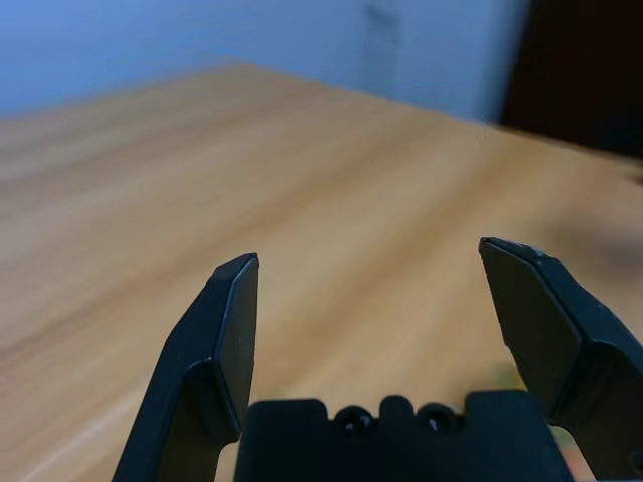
Estimate the distance between the camera and point (x=610, y=433). [cm] Roughly is fine. Leave out the unit.

7

distance from point (x=473, y=428) to point (x=571, y=323)? [cm] Roughly is fine. Leave out the unit.

4

How far do you reckon point (x=224, y=330) is from point (x=599, y=418)? [cm] Roughly is fine. Leave out the unit.

8

